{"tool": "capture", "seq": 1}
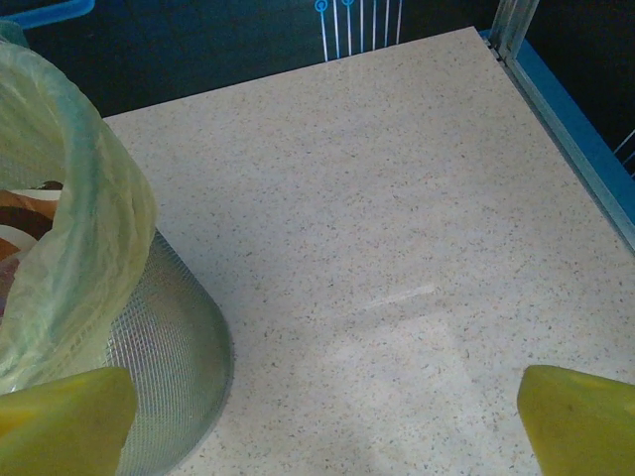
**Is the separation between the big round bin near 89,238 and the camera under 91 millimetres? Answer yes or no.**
No

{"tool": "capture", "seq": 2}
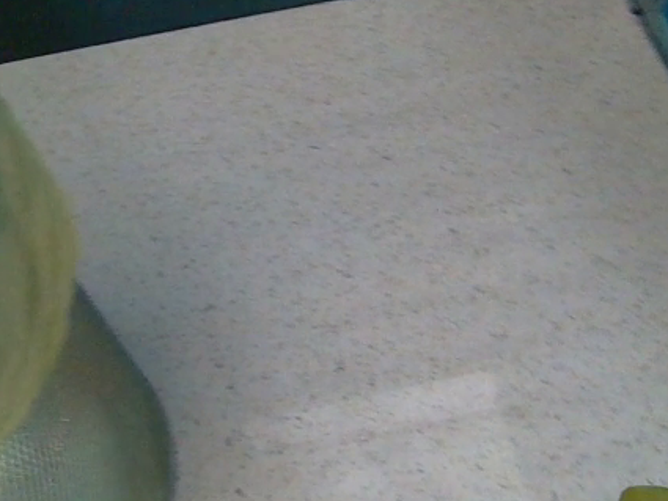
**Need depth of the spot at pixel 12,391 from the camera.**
137 millimetres from the camera.

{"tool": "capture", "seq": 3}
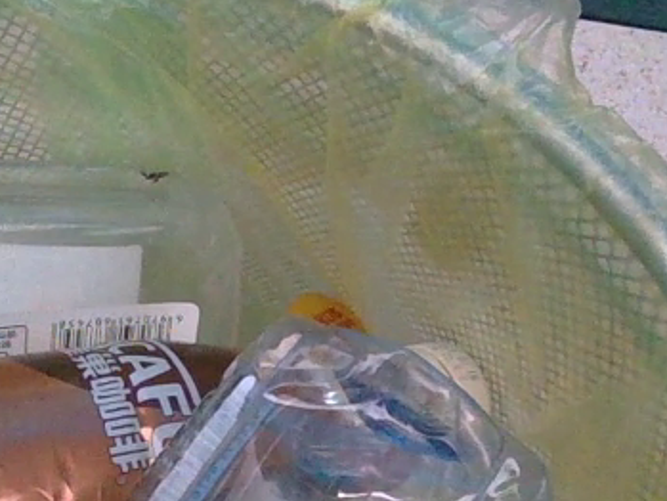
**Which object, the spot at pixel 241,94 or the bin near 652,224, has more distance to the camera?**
The farther one is the spot at pixel 241,94.

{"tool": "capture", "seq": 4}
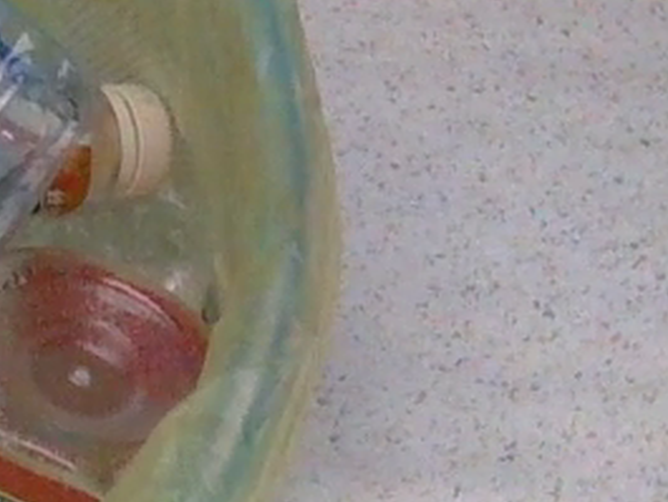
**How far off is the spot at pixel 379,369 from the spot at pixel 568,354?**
Around 84 millimetres.

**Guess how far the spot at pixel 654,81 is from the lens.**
Estimated at 525 millimetres.

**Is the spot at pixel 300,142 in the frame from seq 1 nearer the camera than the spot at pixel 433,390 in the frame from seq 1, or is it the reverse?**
The spot at pixel 433,390 in the frame from seq 1, it seems.

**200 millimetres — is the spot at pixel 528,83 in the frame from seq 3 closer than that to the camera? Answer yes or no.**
Yes

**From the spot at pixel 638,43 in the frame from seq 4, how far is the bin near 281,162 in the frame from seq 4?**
About 411 millimetres apart.

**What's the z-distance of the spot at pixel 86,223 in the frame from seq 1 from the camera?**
Looks like 144 millimetres.

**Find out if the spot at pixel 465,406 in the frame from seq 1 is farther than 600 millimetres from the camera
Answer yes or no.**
No

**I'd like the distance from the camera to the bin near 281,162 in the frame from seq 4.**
Roughly 170 millimetres from the viewpoint.

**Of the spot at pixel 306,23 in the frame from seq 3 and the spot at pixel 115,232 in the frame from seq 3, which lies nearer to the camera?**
The spot at pixel 306,23 in the frame from seq 3, by the look of it.

